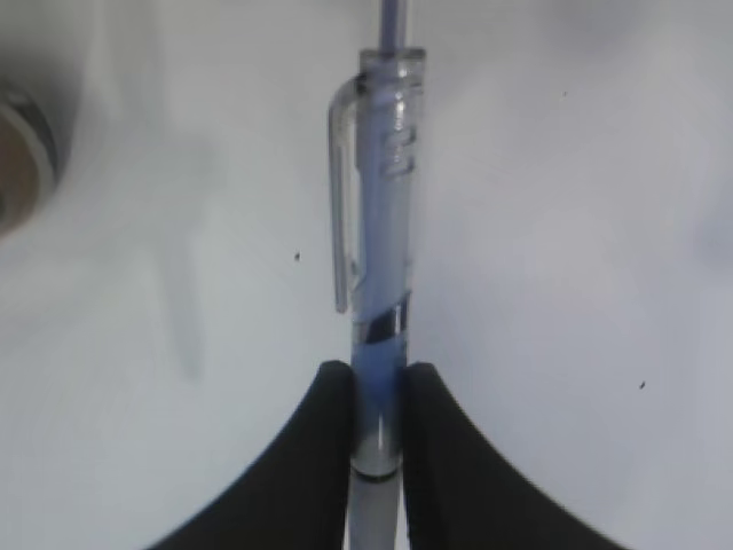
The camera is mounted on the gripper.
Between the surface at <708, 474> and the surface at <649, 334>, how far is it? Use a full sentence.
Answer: Measured in 3D, the distance from the surface at <649, 334> to the surface at <708, 474> is 8.6cm.
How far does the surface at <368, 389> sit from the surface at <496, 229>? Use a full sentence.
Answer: The distance of the surface at <496, 229> from the surface at <368, 389> is about 14.4cm.
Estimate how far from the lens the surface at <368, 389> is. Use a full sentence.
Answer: The z-distance from the camera to the surface at <368, 389> is 10.4cm.
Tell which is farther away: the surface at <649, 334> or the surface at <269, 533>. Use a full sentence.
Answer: Comparing how far the surface at <649, 334> and the surface at <269, 533> are from the camera, the farther is the surface at <649, 334>.
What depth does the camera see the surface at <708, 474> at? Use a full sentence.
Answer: Looking through the camera, the surface at <708, 474> is about 27.8cm away.
